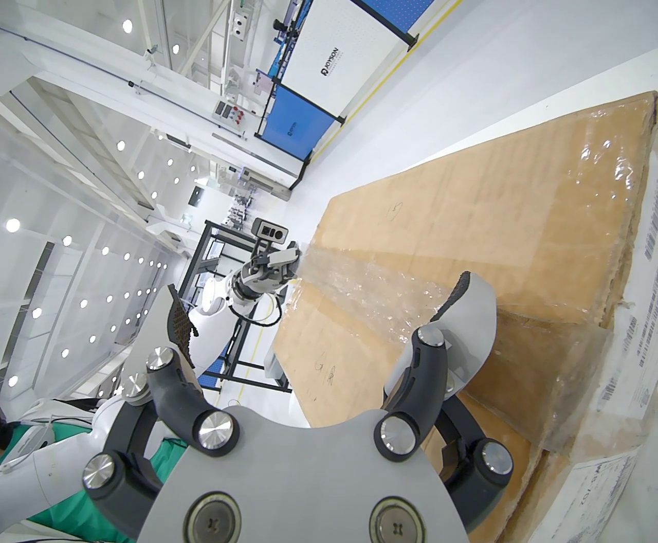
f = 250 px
the spot at pixel 288,444 or the tape at 360,278 nearer to camera Answer: Of the spot at pixel 288,444 and the tape at 360,278, the shallower in depth is the spot at pixel 288,444.
the spot at pixel 248,33 or the spot at pixel 331,359 nearer to camera Answer: Of the spot at pixel 248,33 and the spot at pixel 331,359, the shallower in depth is the spot at pixel 331,359.
the spot at pixel 160,38 or the spot at pixel 477,363 nearer to camera Answer: Of the spot at pixel 160,38 and the spot at pixel 477,363, the shallower in depth is the spot at pixel 477,363.
